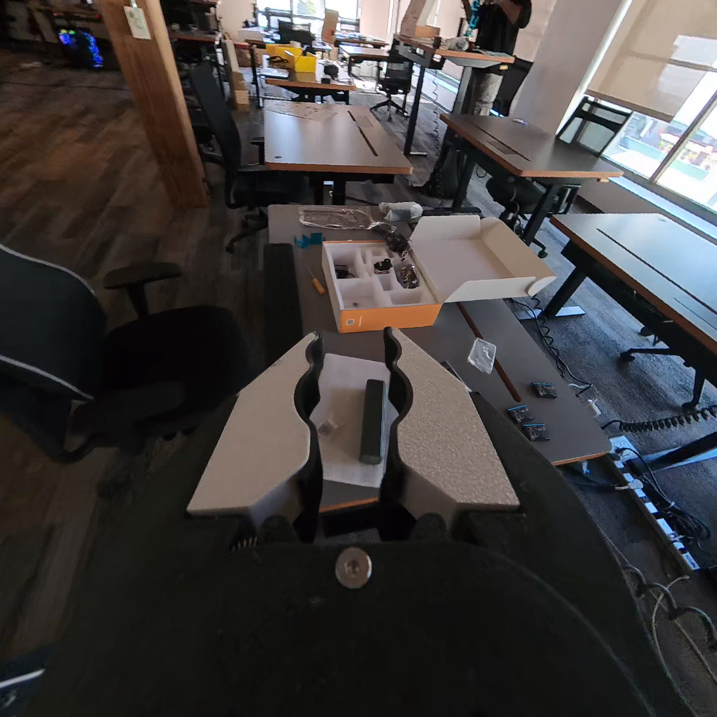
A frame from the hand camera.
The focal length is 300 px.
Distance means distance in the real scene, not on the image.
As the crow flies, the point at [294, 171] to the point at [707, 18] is 3.61 m.
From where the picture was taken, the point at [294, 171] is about 2.09 m away.
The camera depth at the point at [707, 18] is 2.45 m.
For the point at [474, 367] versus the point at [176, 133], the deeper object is the point at [176, 133].
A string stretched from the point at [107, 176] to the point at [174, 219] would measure 1.11 m.
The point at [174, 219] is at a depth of 2.46 m.
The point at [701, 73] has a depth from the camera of 2.53 m.
